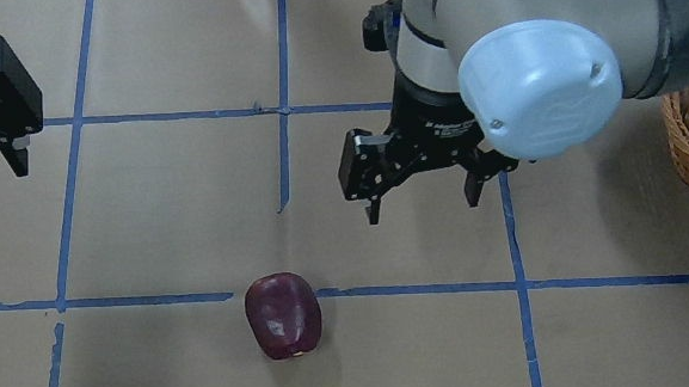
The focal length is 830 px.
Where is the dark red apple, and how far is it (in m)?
(282, 309), 0.802 m
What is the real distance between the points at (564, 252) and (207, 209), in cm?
39.0
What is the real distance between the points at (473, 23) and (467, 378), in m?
0.447
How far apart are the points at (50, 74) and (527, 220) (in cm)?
59.4
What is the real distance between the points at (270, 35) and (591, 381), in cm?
55.8
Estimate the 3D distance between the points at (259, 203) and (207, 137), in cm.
10.9
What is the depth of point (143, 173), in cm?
95.6
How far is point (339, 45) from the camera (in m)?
1.018
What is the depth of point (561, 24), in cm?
43.4
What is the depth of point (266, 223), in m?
0.918
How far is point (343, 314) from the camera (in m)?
0.869
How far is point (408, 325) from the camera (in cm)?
86.3
